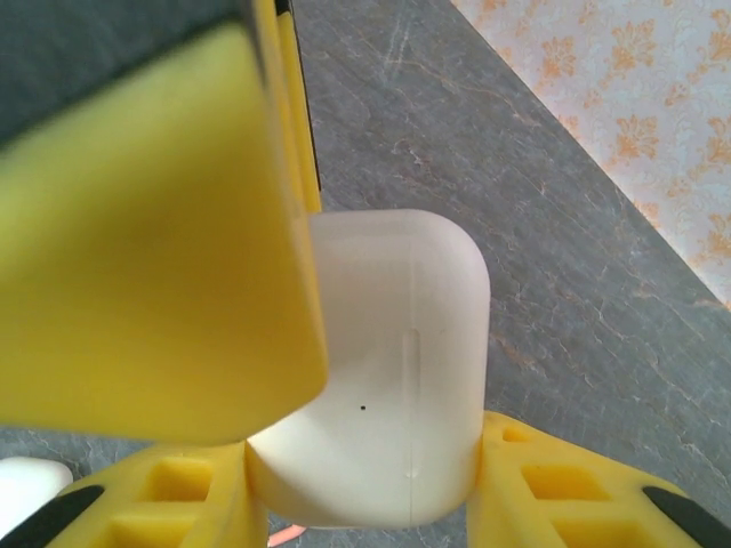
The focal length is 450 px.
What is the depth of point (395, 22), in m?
0.577
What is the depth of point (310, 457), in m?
0.073
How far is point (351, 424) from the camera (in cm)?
7.1
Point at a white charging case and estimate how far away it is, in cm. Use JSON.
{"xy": [382, 453], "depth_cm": 7.2}
